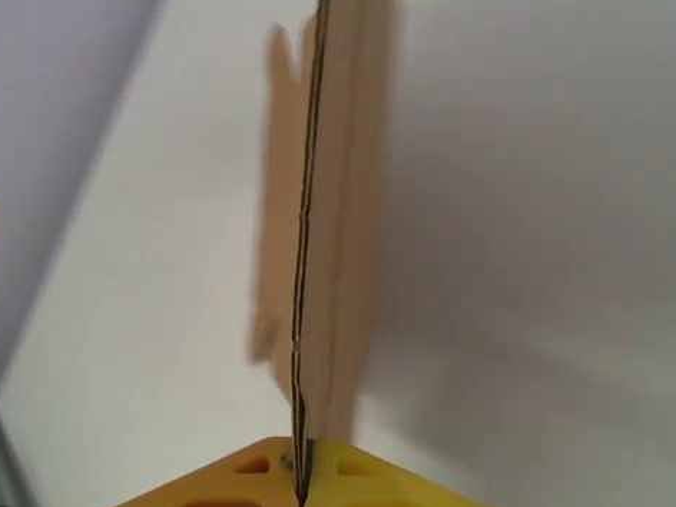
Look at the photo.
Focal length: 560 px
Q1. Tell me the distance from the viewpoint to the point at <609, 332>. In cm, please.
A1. 22.6 cm

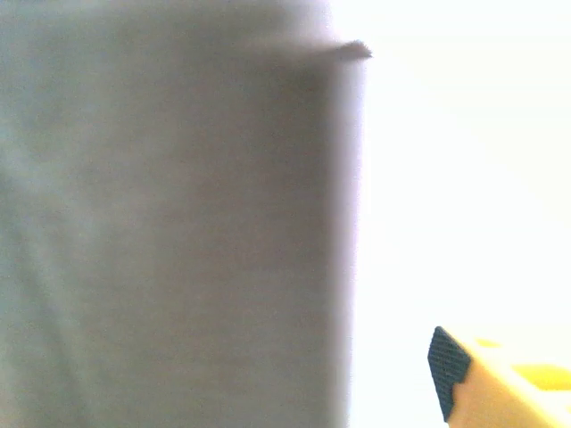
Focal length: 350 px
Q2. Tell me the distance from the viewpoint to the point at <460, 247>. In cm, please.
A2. 27.7 cm

